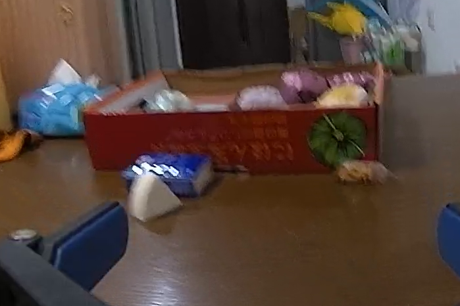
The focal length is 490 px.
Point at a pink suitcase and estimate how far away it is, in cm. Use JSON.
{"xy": [47, 19], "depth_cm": 74.7}
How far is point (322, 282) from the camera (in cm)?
30.4
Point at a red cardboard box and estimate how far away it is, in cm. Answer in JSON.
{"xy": [300, 138], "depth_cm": 47.1}
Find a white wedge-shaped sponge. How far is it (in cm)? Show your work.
Location: (153, 199)
Edge pixels: (133, 182), (163, 215)
Size in pixels = √((163 - 133)² + (215 - 182)²) = 45 px
True size ≈ 3.9 cm
Distance from the camera = focal length × true size / size in pixels = 490 × 3.9 / 45 = 42.5 cm
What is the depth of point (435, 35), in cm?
202.0
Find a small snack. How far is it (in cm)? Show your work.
Location: (355, 170)
Edge pixels: (336, 172), (388, 172)
Size in pixels = 388 - 336 = 52 px
True size ≈ 4.9 cm
Distance from the camera = focal length × true size / size in pixels = 490 × 4.9 / 52 = 46.2 cm
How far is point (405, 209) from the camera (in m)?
0.391
